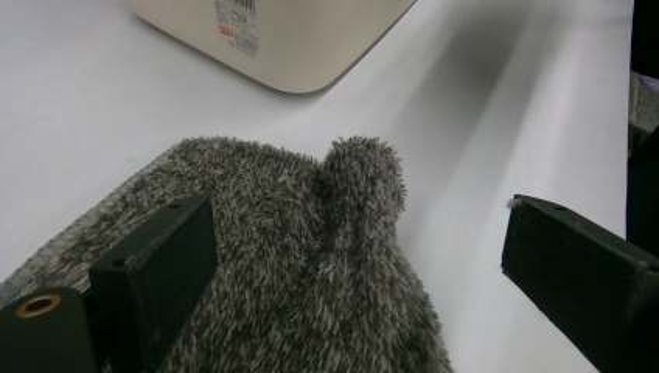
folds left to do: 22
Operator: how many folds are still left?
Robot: There are 22 folds left to do.
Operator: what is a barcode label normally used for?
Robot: Identifying a product by scanning
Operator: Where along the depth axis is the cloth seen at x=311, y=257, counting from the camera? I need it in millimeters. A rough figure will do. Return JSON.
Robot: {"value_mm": 137}
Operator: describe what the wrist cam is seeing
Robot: A fuzzy dark grey cloth with a raised fold lies on a white surface between two black gripper fingers, with a beige container behind it.
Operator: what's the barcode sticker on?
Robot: The barcode sticker is on the side of the beige container.
